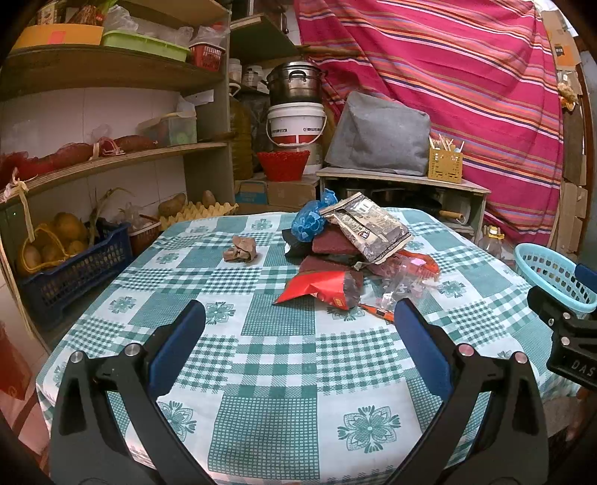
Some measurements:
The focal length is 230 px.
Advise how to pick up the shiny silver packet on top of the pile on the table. Pinch it gently by an edge and lift slowly so that the items beneath it don't slide off.
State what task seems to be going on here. Clearing wrappers off a table
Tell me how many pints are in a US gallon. There are eight pints in a US gallon.
what is distance of the tabletop near (276, 358) to the camera
Reply in plain English. It's about 198 mm away.
Quick one: the spot at (168, 124) nearer the lens than the spot at (428, 122)? Reply YES or NO. YES
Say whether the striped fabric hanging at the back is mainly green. No, it's mainly pink.
